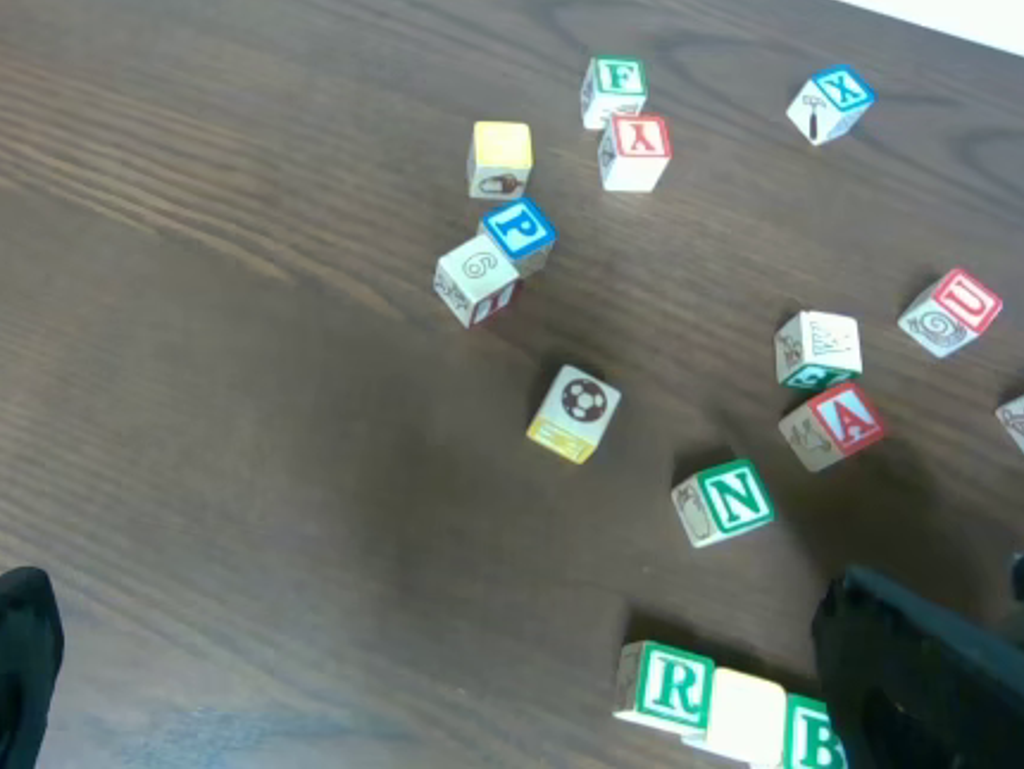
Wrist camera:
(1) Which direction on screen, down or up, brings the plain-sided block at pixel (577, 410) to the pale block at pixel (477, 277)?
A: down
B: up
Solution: B
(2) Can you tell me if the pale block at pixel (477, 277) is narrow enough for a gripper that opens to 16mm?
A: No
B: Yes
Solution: A
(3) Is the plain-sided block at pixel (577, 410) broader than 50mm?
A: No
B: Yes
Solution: A
